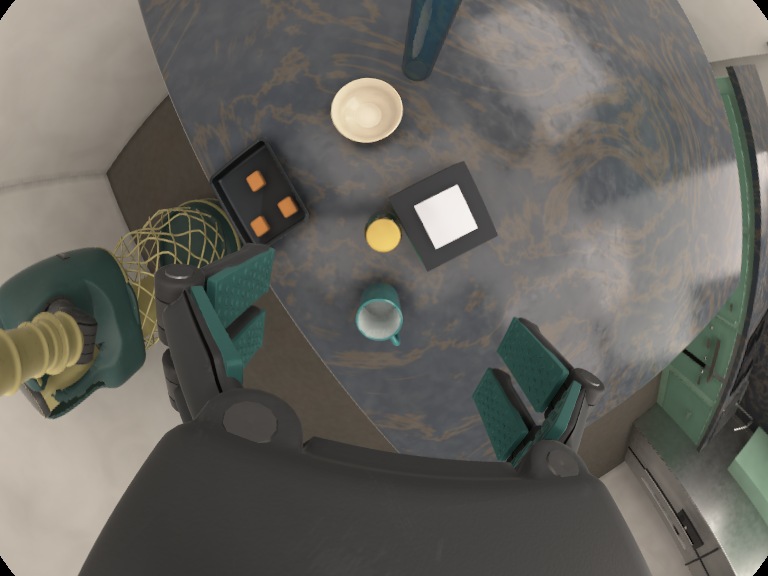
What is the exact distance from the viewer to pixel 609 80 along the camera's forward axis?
38.5 centimetres

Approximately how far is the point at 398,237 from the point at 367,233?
0.046m

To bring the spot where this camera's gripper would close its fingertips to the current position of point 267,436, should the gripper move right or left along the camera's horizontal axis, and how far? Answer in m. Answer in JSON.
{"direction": "left", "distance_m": 0.016}

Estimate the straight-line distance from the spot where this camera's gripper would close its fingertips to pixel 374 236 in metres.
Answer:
0.297

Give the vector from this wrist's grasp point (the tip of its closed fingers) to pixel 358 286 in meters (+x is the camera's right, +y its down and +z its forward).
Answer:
(-0.051, -0.024, 0.433)

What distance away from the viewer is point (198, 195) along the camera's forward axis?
1330 millimetres

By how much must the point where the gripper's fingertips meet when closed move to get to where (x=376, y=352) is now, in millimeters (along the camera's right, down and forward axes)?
(-17, 122, 485)

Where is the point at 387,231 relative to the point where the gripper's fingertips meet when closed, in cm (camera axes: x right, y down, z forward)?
(0.5, -10.3, 27.8)

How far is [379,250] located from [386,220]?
0.046 metres

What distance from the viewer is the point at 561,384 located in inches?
3.30

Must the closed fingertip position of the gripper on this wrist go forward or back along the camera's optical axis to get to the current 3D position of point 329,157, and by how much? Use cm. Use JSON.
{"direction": "forward", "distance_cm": 34.9}

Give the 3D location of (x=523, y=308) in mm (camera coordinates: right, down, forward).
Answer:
(311, 46, 577)

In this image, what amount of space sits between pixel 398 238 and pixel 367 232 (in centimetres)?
4.6

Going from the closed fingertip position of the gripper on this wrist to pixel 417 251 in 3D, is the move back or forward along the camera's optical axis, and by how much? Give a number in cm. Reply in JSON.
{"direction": "forward", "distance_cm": 33.8}

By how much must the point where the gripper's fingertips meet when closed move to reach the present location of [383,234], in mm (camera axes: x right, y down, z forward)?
(-1, -99, 279)

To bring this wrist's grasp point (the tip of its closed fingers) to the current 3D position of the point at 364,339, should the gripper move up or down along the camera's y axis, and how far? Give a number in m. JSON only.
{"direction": "down", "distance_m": 0.090}

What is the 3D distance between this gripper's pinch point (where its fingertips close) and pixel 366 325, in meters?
0.395

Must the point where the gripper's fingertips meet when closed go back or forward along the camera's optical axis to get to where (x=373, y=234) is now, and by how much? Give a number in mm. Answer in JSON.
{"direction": "forward", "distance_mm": 279}

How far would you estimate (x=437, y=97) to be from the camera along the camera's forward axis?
1.429 ft

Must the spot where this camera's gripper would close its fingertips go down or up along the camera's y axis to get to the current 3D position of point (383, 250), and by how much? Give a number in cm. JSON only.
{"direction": "up", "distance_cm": 7.6}
